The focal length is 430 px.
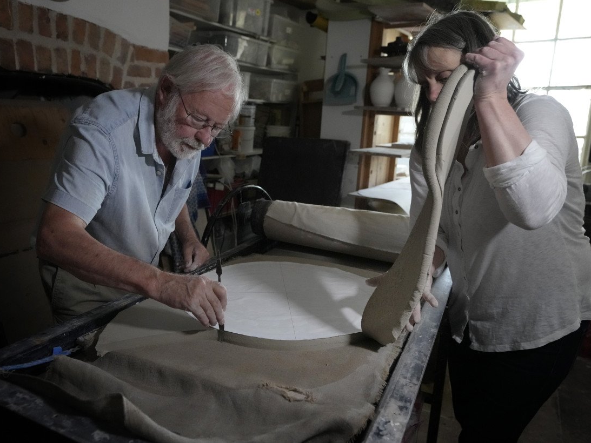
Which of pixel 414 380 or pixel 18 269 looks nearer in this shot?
pixel 414 380

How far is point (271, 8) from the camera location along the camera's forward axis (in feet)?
13.6

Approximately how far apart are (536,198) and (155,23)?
2202 mm

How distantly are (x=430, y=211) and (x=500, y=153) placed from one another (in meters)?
0.15

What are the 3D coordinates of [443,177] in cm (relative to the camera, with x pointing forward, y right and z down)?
(75, 25, -8)

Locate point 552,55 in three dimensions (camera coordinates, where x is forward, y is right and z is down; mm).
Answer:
(3335, 1954, -1260)

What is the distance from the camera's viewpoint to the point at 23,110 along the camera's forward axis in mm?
1849

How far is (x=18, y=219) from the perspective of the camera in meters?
1.82

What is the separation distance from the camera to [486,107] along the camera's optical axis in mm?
760

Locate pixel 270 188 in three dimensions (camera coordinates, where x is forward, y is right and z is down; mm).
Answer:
(3216, -191, -249)

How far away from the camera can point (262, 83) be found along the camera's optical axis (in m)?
3.89

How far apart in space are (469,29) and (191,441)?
0.92m

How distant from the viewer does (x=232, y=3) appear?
10.8 feet

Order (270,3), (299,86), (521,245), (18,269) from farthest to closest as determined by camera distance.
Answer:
1. (299,86)
2. (270,3)
3. (18,269)
4. (521,245)

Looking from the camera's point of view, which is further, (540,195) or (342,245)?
(342,245)

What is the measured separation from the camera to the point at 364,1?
9.11 ft

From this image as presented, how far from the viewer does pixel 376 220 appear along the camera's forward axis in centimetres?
146

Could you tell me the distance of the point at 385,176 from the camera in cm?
369

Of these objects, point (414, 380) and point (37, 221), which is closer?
point (414, 380)

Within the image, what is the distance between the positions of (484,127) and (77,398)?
2.51 ft

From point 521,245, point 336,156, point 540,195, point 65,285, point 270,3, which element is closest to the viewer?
point 540,195

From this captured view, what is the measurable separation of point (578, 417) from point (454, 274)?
1.48 metres

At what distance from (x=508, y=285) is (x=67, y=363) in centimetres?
92
